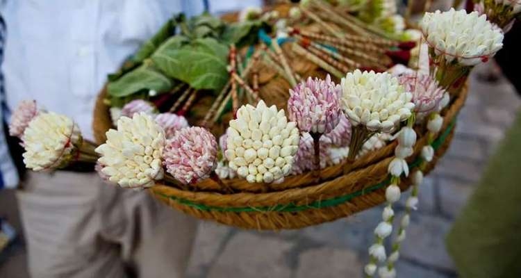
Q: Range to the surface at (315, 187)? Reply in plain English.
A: Looking through the camera, the surface at (315, 187) is about 550 millimetres away.
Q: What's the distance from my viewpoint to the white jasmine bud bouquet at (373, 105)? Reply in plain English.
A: Looking through the camera, the white jasmine bud bouquet at (373, 105) is about 463 millimetres away.
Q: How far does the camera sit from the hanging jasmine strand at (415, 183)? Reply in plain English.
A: The z-distance from the camera to the hanging jasmine strand at (415, 183) is 603 millimetres.
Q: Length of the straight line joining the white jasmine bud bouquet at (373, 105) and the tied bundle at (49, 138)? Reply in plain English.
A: The segment joining the white jasmine bud bouquet at (373, 105) and the tied bundle at (49, 138) has a length of 317 millimetres.
